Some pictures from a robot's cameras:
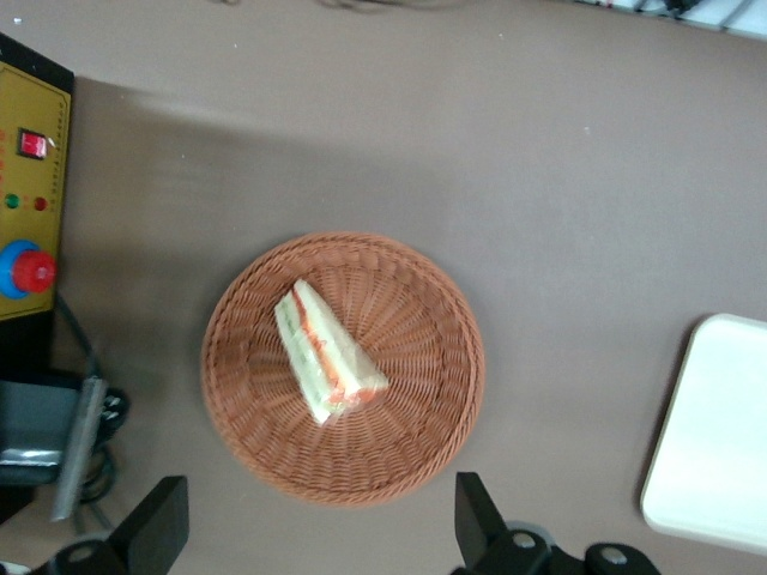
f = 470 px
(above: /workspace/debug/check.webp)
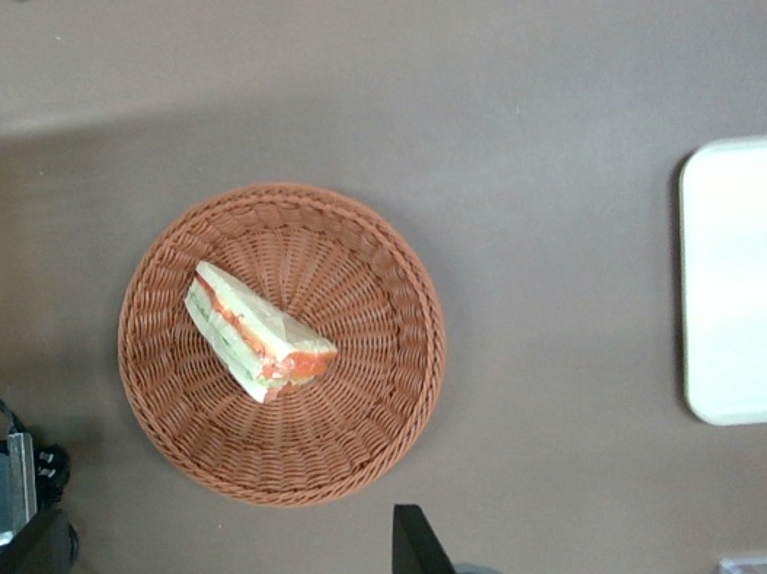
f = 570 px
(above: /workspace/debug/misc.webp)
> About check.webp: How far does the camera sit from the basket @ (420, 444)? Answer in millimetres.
514 mm
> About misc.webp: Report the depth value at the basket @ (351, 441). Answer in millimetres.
537 mm
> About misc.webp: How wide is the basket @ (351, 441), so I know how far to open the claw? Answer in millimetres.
291 mm
